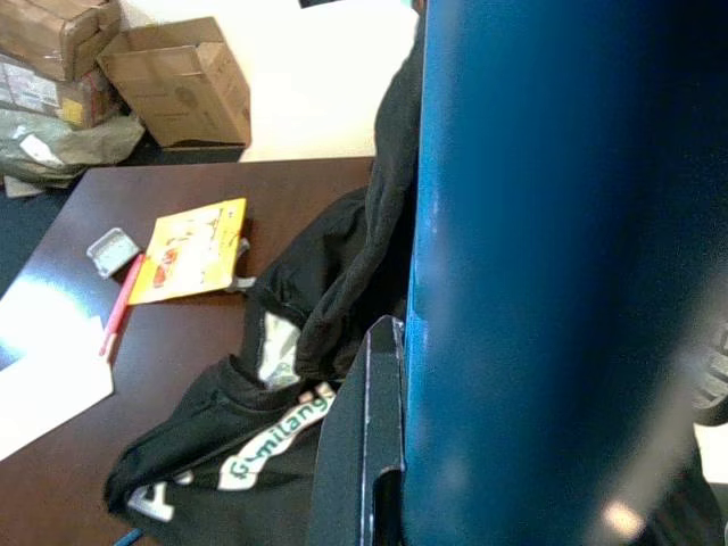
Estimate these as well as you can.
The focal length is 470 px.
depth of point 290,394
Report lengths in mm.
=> That's 356 mm.
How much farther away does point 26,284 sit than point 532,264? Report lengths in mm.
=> Point 26,284 is 521 mm farther back.
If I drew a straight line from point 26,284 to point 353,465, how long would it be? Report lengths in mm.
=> They're about 670 mm apart.
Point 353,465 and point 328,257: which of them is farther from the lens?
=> Point 328,257, I'd say.
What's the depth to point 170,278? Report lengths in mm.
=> Roughly 508 mm from the viewpoint.
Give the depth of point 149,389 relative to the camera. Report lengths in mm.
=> 447 mm, roughly.
